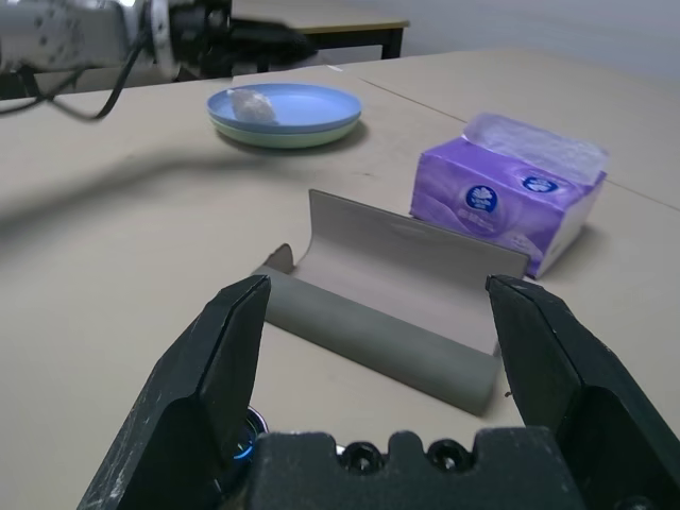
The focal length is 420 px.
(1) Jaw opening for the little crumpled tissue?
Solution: 4.5 cm, roughly.
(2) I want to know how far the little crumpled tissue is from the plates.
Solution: ~9.6 cm
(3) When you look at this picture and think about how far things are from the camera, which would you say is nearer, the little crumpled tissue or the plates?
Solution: It looks like the little crumpled tissue is nearer.
